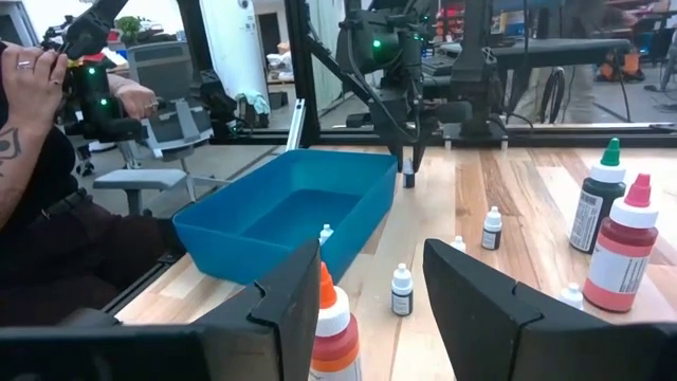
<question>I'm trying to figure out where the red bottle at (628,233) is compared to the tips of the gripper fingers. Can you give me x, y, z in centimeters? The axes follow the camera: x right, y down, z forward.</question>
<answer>(21.4, 1.3, 15.3)</answer>
